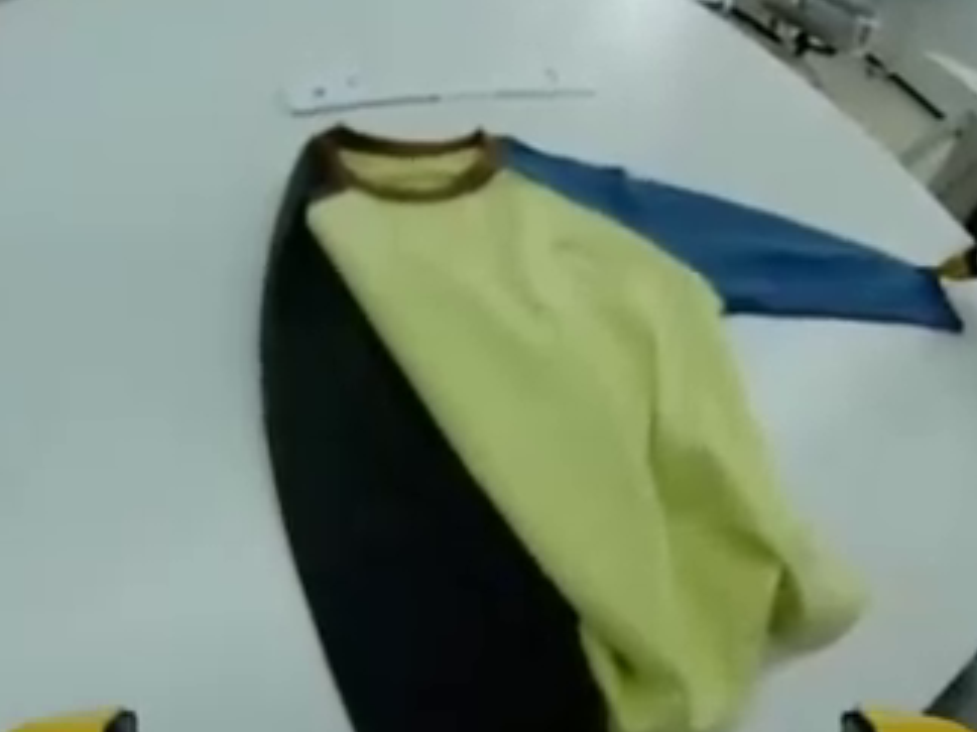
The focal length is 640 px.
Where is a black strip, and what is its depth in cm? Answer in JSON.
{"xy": [470, 691], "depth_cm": 24.6}
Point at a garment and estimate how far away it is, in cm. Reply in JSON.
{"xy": [564, 349], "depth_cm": 32.3}
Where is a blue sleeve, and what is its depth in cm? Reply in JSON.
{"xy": [772, 264], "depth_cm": 43.8}
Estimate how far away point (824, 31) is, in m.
2.47
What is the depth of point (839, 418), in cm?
37.3
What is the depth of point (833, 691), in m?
0.27
